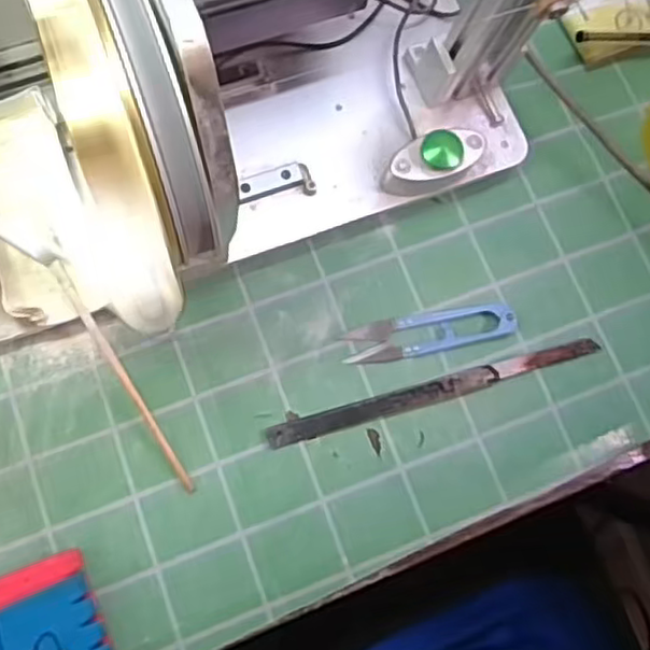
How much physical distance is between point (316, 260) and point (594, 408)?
7.19 inches

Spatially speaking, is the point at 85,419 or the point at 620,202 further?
the point at 620,202

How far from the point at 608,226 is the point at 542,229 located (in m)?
0.042

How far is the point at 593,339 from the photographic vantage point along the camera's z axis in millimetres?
443

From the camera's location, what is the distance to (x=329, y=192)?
1.372 ft

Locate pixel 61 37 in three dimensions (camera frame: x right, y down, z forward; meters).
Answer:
(-0.092, -0.101, 0.232)

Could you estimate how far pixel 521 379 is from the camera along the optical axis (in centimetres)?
43.5

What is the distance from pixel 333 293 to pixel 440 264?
0.229ft

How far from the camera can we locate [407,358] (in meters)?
0.428

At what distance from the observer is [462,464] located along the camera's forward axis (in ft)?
1.394

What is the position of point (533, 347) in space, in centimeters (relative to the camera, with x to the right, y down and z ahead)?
(12.2, 1.1, 44.2)

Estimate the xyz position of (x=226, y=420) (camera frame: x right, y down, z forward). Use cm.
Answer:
(-5.7, 5.4, 41.1)

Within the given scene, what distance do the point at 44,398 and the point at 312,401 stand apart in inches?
6.02

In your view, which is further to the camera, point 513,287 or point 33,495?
point 513,287

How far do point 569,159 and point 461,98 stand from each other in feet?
0.267

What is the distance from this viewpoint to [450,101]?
0.441 metres

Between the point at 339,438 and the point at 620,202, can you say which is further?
the point at 620,202

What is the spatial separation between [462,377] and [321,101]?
0.185 m

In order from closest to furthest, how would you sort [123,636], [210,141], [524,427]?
[210,141] < [123,636] < [524,427]

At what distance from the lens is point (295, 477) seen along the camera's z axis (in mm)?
410

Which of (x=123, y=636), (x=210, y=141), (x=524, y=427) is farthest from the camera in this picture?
(x=524, y=427)

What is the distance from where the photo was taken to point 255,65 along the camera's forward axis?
420 mm

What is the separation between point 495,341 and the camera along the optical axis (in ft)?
1.432
